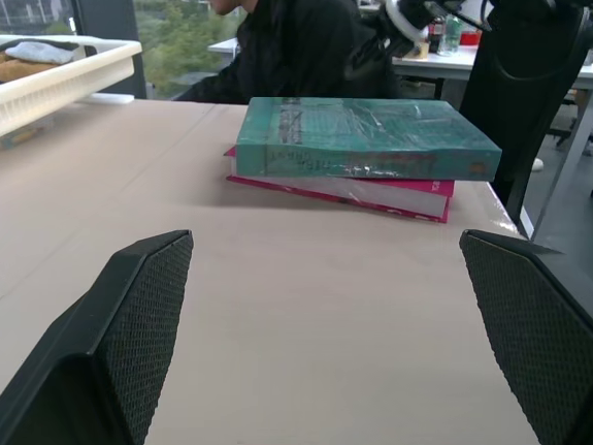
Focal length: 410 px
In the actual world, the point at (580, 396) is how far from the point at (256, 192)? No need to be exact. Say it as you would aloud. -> Fourteen inches
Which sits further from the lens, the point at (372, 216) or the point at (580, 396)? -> The point at (372, 216)
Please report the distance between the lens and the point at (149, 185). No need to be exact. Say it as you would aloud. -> Sixteen inches
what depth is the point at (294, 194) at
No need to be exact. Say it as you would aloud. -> Sixteen inches
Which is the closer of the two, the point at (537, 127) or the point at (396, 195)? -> The point at (396, 195)
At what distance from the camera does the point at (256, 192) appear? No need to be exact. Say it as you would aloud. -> Sixteen inches
